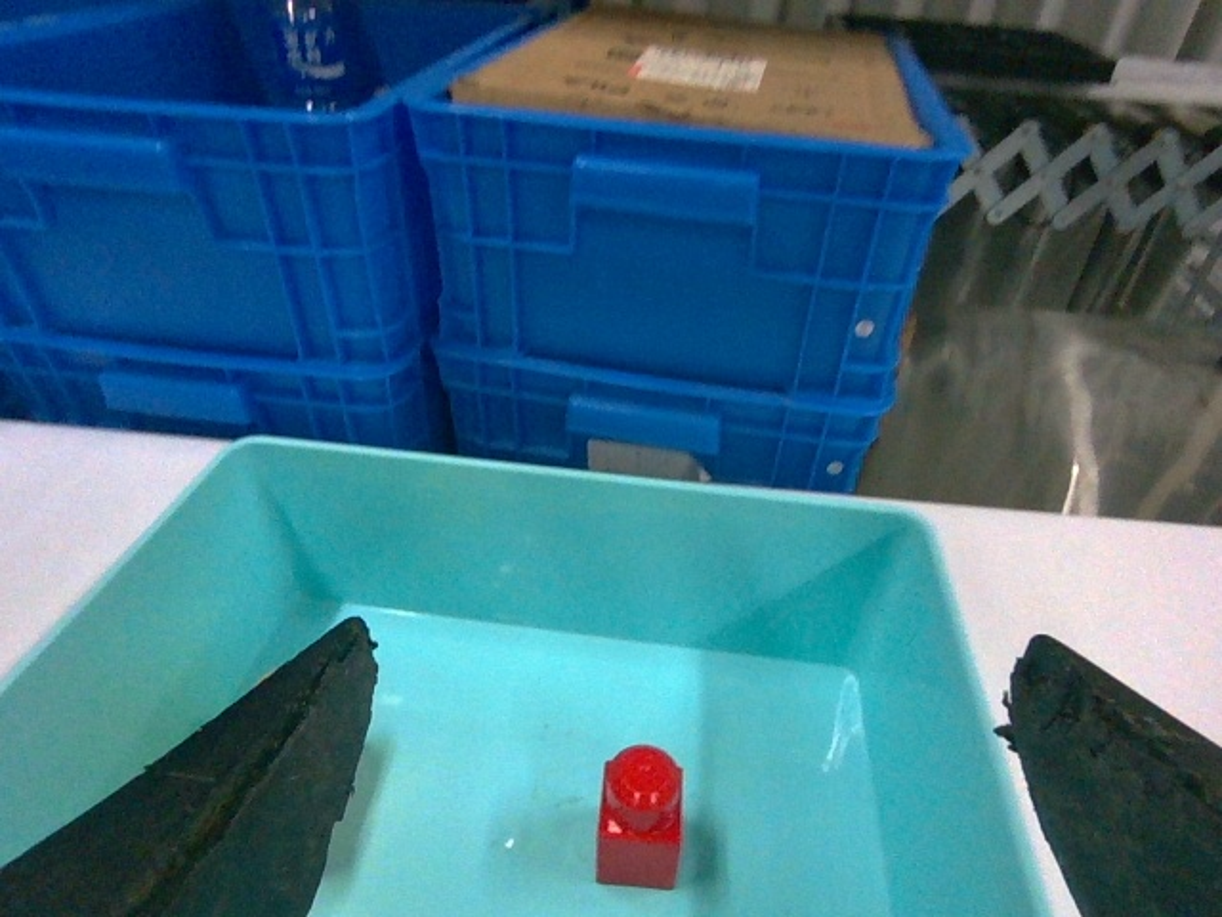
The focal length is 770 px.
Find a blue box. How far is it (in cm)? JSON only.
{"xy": [552, 526], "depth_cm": 35.8}
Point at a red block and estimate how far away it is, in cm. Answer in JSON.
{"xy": [642, 818], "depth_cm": 27.2}
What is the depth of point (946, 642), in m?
0.28
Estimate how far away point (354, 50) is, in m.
0.73
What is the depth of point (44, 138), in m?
0.42
